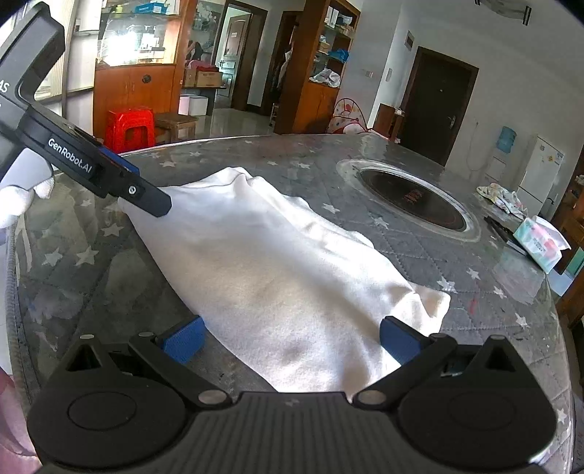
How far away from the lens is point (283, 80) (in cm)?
315.3

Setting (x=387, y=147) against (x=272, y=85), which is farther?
(x=272, y=85)

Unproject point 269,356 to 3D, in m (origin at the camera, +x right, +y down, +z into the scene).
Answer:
(-0.011, 0.054, 0.134)

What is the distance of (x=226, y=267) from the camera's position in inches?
7.00

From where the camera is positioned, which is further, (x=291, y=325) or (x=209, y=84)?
(x=209, y=84)

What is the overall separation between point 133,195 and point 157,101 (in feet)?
7.01

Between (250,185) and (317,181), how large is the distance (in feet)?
0.52

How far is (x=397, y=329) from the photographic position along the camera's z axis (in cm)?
11.0

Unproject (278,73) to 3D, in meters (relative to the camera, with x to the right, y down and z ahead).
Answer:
(-0.208, -2.800, 3.565)

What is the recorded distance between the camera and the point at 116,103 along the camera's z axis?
1429 millimetres

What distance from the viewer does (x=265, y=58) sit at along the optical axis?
3817 mm

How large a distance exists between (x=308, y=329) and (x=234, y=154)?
368 mm

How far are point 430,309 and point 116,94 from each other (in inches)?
85.14

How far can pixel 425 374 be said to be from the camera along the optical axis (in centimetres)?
6.1

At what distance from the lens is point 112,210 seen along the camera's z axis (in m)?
0.23

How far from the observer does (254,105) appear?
14.102 feet

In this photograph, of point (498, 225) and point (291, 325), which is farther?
point (498, 225)
